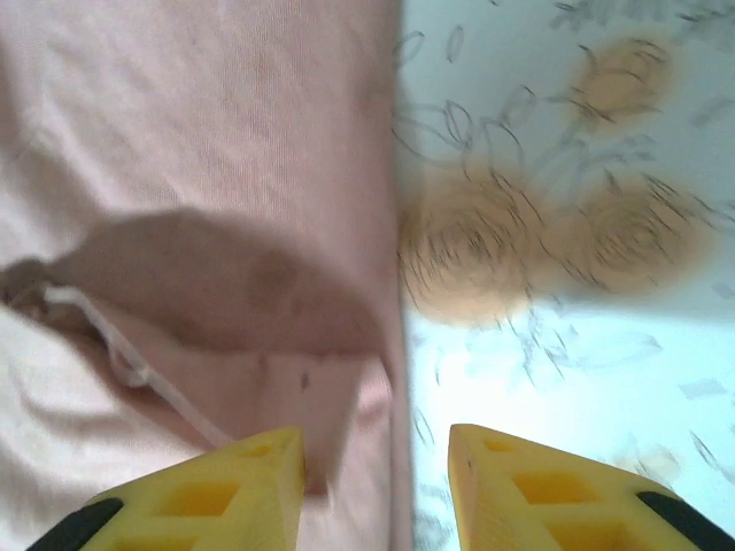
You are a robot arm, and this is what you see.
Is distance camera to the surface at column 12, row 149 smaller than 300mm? Yep.
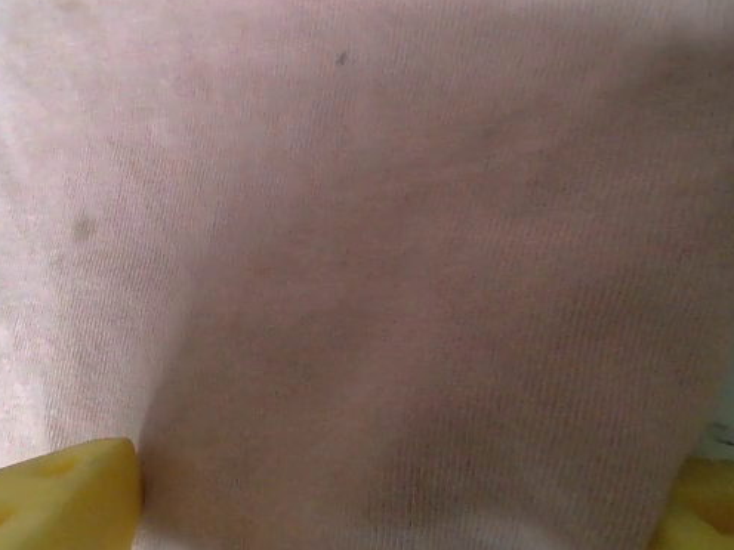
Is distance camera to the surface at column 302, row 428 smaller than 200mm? Yep.
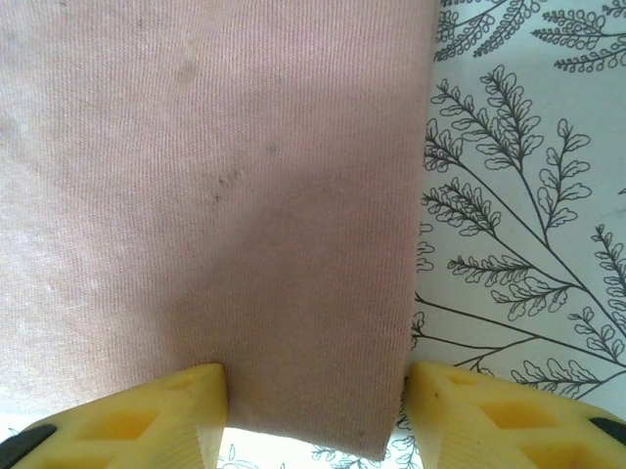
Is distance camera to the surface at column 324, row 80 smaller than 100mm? Yep.
